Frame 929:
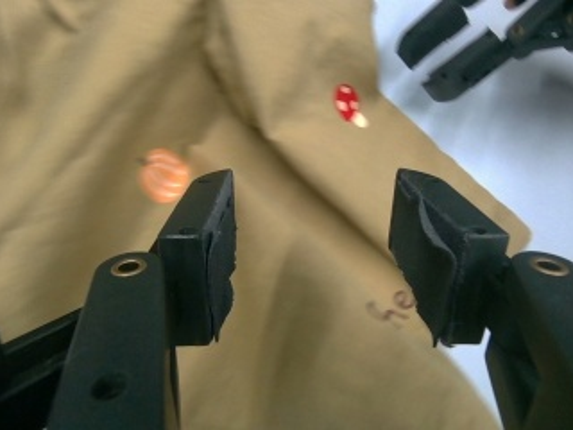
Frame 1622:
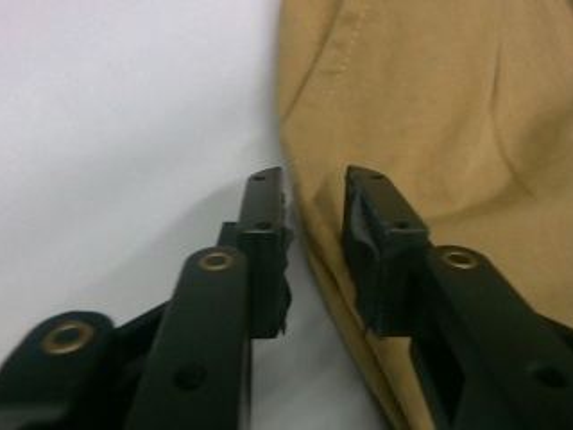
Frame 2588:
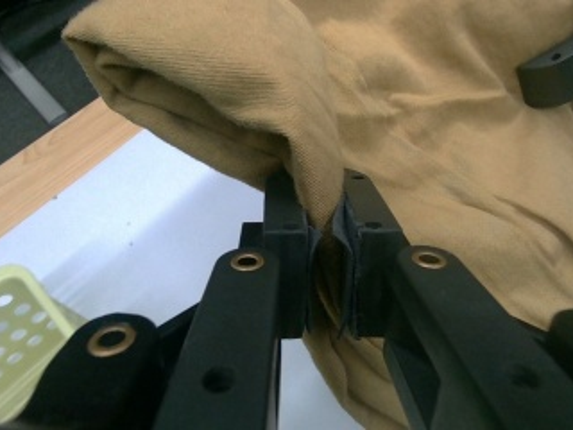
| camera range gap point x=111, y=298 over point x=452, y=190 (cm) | 16.3 |
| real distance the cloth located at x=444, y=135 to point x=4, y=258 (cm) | 34.6 |
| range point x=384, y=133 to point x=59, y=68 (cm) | 170.6 |
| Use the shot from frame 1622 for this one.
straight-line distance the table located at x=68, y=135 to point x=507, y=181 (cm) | 14.1 |
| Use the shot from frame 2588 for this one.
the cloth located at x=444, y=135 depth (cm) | 13.7 |
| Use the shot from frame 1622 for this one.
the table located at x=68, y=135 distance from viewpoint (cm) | 11.5 |
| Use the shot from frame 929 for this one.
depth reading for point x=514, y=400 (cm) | 6.7 |
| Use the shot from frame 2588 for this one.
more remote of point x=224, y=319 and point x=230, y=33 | point x=230, y=33 |
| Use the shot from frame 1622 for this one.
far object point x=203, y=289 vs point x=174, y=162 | point x=174, y=162 |
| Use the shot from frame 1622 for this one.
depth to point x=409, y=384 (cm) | 9.3 |
